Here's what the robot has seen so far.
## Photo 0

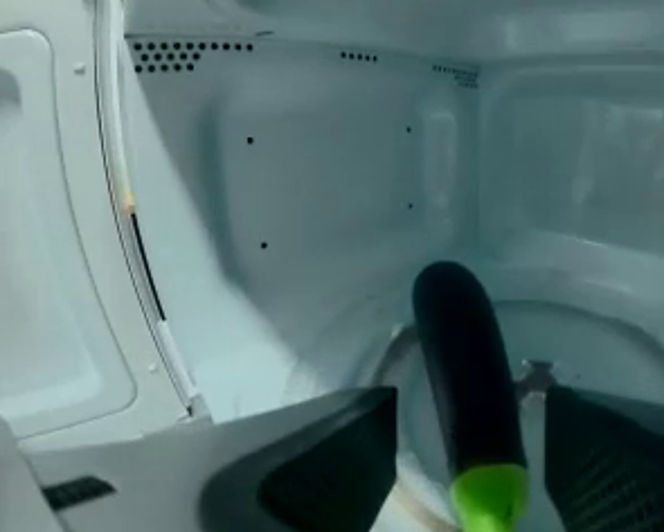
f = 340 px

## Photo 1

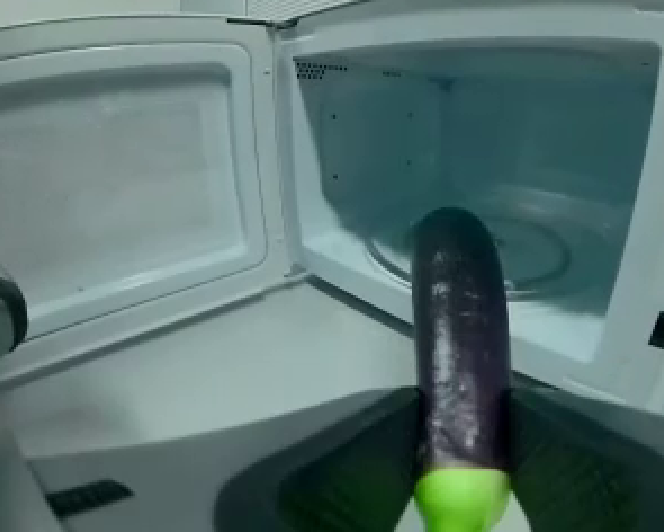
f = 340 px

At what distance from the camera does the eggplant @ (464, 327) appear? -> Approx. 111 millimetres.
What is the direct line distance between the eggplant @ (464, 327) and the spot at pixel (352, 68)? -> Approx. 301 millimetres.
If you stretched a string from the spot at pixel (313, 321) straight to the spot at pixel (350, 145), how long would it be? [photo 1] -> Approx. 184 millimetres.
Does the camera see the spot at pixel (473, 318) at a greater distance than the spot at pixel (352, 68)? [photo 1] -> No.
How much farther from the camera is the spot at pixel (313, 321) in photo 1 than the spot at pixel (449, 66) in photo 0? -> 93 millimetres.
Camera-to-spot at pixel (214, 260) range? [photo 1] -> Approx. 322 millimetres.
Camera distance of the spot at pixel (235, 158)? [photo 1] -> Approx. 298 millimetres.
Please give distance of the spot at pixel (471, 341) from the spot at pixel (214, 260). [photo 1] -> Approx. 263 millimetres.
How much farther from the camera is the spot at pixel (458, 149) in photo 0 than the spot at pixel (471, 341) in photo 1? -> 162 millimetres.
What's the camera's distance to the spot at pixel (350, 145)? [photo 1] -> Approx. 359 millimetres.
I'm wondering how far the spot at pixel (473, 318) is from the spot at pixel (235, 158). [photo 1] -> Approx. 253 millimetres.
